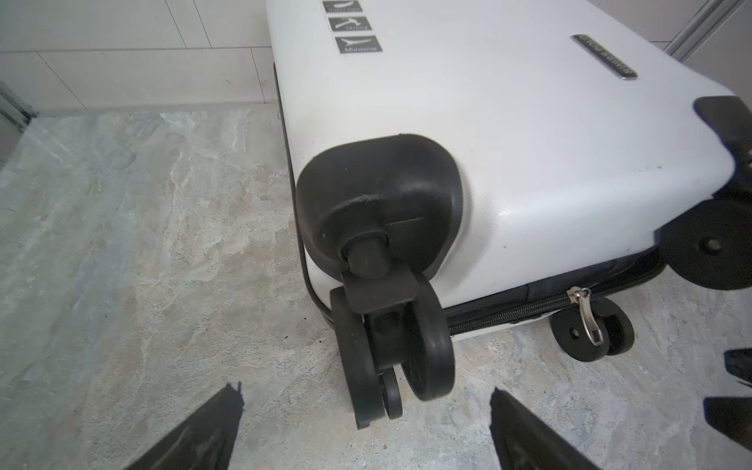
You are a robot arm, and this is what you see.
Select the object closer to the gripper's fingertips: the luggage @ <513, 155> or the large black wheel @ <364, 385>.
large black wheel
Based on the image, should the gripper go left or right to approach the black caster wheel @ <429, 364>?
right
To put the luggage @ <513, 155> at the black caster wheel @ <429, 364>, which way in the frame must it move? Answer with up or down.
down
